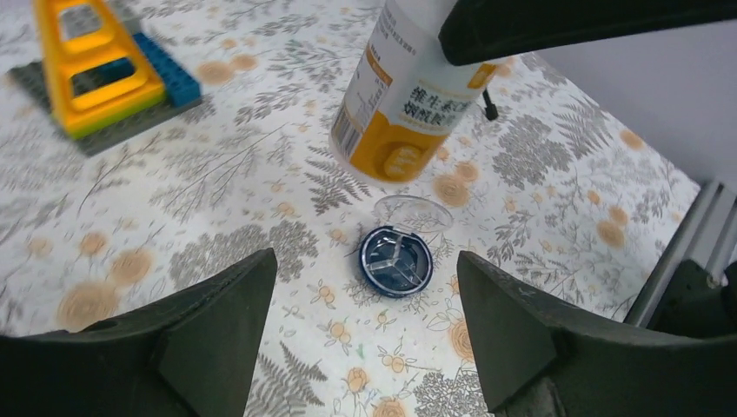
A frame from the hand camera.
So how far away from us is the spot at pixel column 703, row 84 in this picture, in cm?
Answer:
Estimated at 54.9 centimetres.
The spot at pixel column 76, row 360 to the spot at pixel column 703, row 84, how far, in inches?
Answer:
My estimate is 30.0 inches.
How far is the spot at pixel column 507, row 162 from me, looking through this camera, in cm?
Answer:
Maybe 49.4 centimetres.
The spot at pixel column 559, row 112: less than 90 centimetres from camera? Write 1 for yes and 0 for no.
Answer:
1
